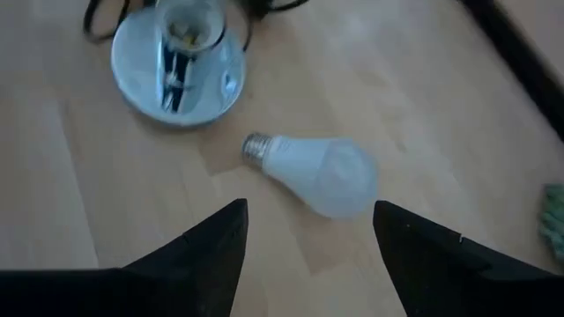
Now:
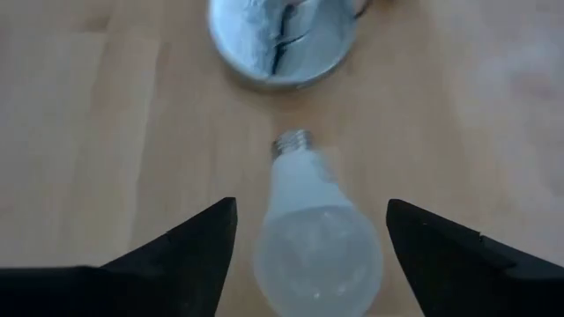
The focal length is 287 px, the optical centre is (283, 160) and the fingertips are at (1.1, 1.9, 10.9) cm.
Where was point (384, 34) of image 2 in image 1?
[268, 58]
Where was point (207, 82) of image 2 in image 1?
[125, 133]
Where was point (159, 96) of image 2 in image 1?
[79, 153]
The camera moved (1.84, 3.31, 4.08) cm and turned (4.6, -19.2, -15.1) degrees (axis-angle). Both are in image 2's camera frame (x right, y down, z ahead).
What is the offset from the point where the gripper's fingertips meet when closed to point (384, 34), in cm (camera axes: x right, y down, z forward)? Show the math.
In image 1: (268, 58)
Lens distortion: small
Corrected for the turn = (268, 58) rotated by (-4.6, 19.2, 15.1) degrees = (390, 91)
Shift in y = 91 - 34 = 57 px
Pixels from centre = 91 - 160 = -69 px
Depth = (focal length * move down - pixels from centre * move ahead) / shift = (287 * 3.31 - (-69) * 4.08) / 57 = (949.97 - (-281.52)) / 57 = 1231.49 / 57 = 21.6 cm
Right of the camera = (x - centre x) * depth / focal length = (384 - 283) * 21.6 / 287 = 7.6 cm
Down from the camera = (y - centre y) * depth / focal length = (34 - 160) * 21.6 / 287 = -9.5 cm
Offset = (right, down, depth) - fingertips = (7.6, -9.5, 21.6) - (1.1, 1.9, 10.9) = (6.5, -11.4, 10.7) cm
Between the fingers? no
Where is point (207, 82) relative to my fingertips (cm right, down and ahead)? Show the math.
In image 1: (125, 133)
Lens distortion: small
Corrected for the turn = (125, 133) rotated by (-4.6, 19.2, 15.1) degrees = (242, 134)
Shift in y = 134 - 82 = 52 px
Pixels from centre = 134 - 160 = -26 px
Depth = (focal length * move down - pixels from centre * move ahead) / shift = (287 * 3.31 - (-26) * 4.08) / 52 = (949.97 - (-106.08)) / 52 = 1056.05 / 52 = 20.3 cm
Right of the camera = (x - centre x) * depth / focal length = (207 - 283) * 20.3 / 287 = -5.4 cm
Down from the camera = (y - centre y) * depth / focal length = (82 - 160) * 20.3 / 287 = -5.5 cm
Offset = (right, down, depth) - fingertips = (-5.4, -5.5, 20.3) - (1.1, 1.9, 10.9) = (-6.5, -7.4, 9.4) cm
Between the fingers? no
